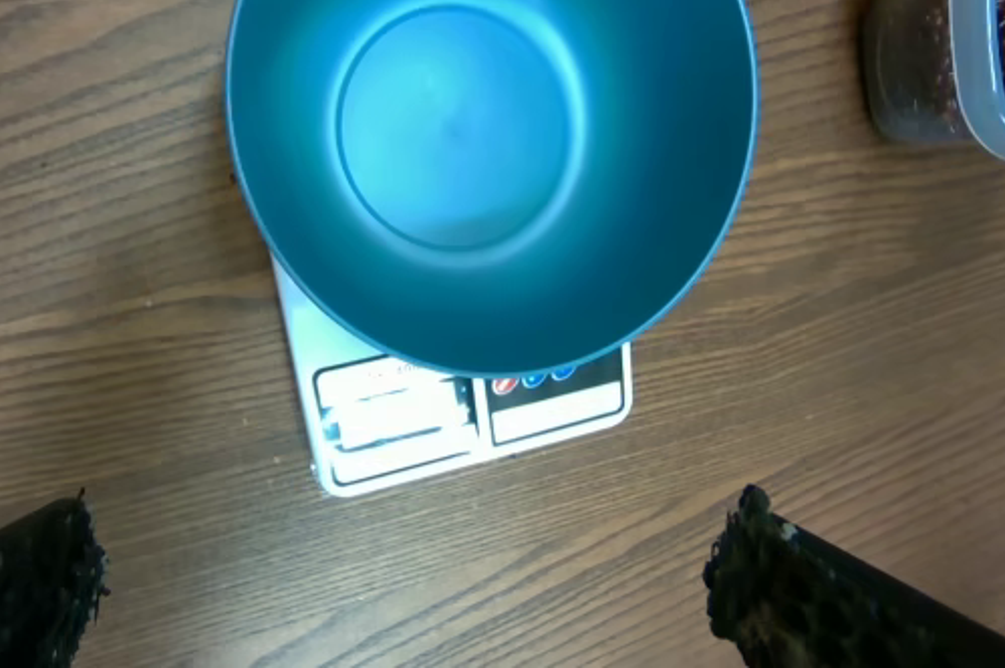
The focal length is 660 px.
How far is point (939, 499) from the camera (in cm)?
38.6
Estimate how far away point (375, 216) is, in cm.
25.4
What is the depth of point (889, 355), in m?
0.365
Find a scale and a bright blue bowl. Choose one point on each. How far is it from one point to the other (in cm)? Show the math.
Scale: at (407, 423), depth ≈ 28.7 cm
Bright blue bowl: at (492, 93), depth ≈ 26.2 cm
Offset across the image ≈ 14.1 cm
Depth offset = 28.7 - 26.2 = 2.5 cm
Straight-line distance = √(offset across the image² + depth offset²) = √(14.1² + 2.5²) = 14.3 cm
